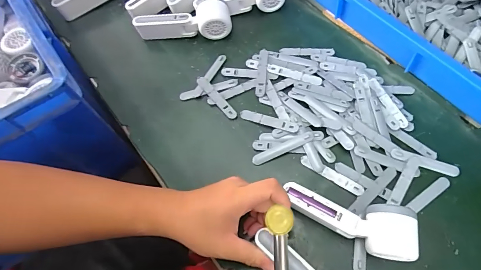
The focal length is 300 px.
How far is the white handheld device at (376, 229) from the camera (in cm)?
37.2
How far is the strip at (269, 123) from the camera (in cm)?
46.5
